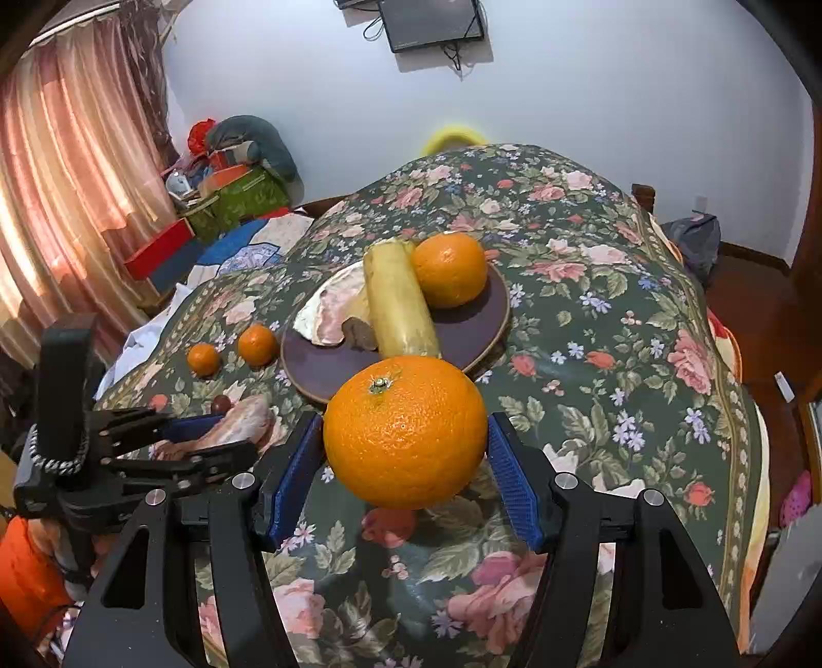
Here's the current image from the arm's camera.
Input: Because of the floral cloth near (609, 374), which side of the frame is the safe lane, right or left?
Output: left
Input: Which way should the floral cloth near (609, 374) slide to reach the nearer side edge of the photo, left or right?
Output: right
